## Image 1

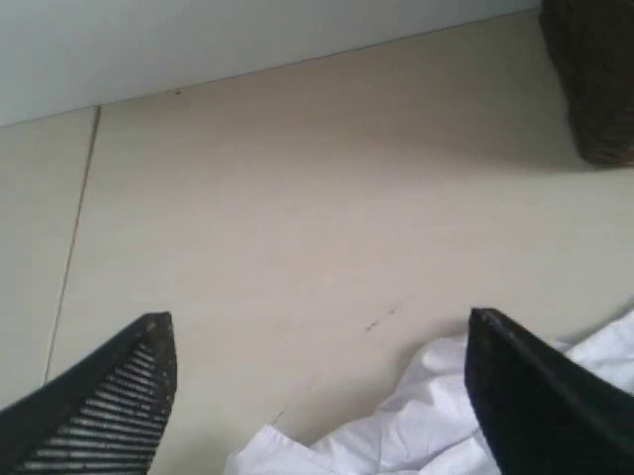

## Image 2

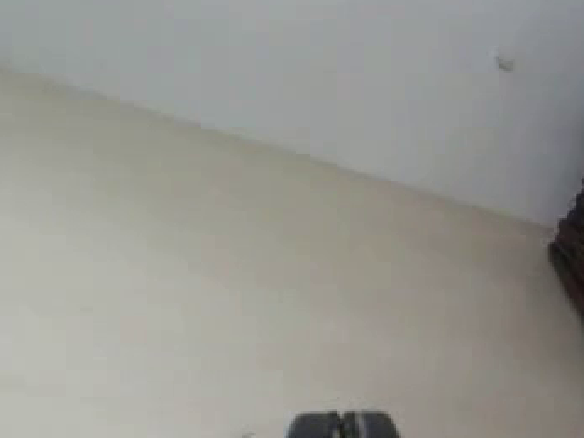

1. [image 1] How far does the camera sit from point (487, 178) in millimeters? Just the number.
508
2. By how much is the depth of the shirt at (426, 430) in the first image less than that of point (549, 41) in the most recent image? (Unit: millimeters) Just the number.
245
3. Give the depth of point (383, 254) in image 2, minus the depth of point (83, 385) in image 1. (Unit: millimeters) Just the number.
496
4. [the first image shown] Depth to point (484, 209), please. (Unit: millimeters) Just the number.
494
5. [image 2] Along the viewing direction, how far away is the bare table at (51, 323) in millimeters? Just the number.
420
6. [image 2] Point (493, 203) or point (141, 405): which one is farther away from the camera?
point (493, 203)
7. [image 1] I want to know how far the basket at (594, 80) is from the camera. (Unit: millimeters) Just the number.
443
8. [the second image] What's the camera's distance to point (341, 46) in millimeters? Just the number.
659
